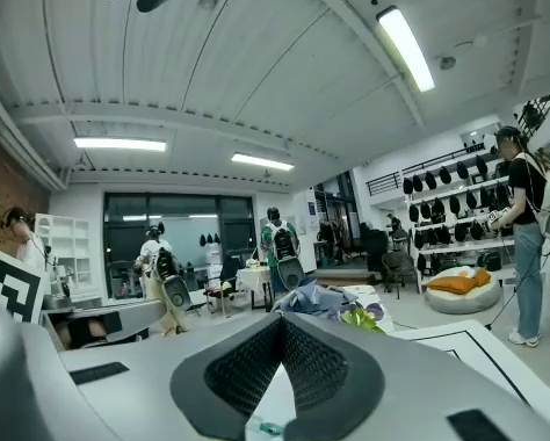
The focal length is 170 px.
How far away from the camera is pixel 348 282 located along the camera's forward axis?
10.326 feet

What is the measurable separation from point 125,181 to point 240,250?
287.7cm

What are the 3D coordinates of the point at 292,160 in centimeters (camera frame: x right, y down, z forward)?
(36.7, -125.2, 354.3)

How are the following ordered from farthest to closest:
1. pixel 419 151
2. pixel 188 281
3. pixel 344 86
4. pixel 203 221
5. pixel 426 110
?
pixel 419 151 > pixel 203 221 > pixel 188 281 > pixel 426 110 > pixel 344 86

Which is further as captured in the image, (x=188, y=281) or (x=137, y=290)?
(x=188, y=281)

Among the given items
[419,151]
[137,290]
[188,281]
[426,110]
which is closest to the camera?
[426,110]

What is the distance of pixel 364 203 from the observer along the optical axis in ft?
16.174

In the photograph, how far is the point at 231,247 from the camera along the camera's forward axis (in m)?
4.064

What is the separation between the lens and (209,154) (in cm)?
293.6

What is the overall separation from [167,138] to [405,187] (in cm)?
365.9

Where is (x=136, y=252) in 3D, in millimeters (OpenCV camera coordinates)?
(-2796, 619, 3002)

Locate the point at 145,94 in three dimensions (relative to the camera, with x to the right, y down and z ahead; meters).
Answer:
(-1.436, -1.387, 1.455)

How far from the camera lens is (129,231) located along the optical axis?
300.7 cm

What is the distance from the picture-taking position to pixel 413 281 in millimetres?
2492

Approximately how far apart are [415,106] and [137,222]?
206.26 inches

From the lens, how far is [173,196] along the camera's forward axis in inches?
142.01

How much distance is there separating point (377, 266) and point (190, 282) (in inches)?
144.33

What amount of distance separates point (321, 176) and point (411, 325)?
11.390 feet

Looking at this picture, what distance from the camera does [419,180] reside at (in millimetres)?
2097

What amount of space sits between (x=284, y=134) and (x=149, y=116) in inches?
75.82

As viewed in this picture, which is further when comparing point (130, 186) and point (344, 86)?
point (130, 186)

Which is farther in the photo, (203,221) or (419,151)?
(419,151)

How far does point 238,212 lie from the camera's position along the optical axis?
4.328 metres
